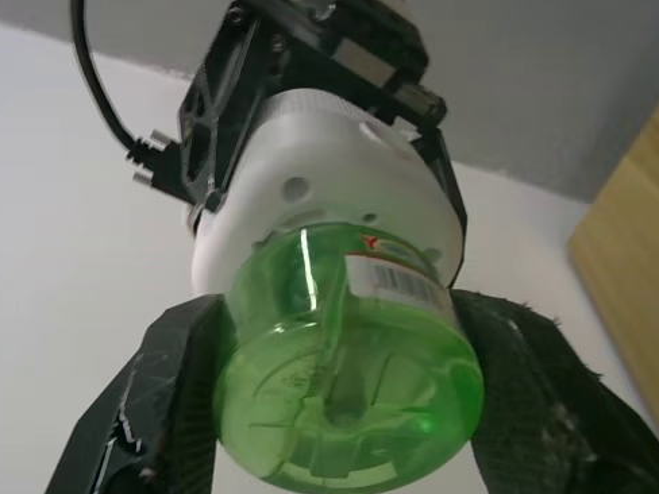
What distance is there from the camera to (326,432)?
3.09 inches

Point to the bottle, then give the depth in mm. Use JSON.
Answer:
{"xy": [342, 375], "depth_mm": 76}

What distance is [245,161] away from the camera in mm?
108

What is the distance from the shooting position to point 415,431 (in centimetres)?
8.0

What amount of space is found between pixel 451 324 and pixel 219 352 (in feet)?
0.12

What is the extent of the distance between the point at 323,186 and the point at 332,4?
61 mm

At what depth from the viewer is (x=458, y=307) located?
8.8 cm

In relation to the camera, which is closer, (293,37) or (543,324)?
(543,324)

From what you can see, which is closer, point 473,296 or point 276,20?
point 473,296

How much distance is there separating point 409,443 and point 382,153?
0.06 metres

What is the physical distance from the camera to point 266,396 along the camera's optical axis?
0.248 ft

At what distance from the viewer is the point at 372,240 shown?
93 millimetres

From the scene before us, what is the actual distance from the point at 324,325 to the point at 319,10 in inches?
3.69

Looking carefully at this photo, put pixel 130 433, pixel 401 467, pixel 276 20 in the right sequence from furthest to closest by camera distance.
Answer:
pixel 276 20 → pixel 401 467 → pixel 130 433

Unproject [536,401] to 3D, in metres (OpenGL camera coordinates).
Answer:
(0.026, -0.020, -0.068)

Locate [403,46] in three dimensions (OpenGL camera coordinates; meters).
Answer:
(0.019, 0.053, -0.144)

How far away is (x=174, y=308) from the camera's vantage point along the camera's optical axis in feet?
0.28

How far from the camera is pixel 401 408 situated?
7.8 centimetres
